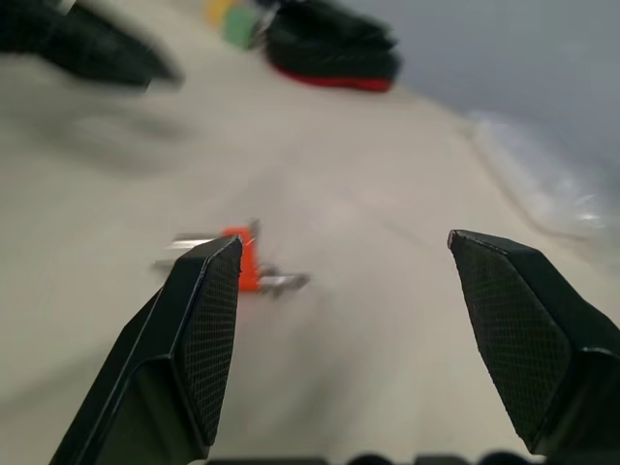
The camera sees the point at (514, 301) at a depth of 3 in.
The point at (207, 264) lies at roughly 3 in from the camera.
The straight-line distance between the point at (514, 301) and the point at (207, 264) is 2 in.
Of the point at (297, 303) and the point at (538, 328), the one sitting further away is the point at (297, 303).
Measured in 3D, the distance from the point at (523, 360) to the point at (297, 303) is 6 in.
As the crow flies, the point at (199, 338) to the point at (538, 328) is 2 in.
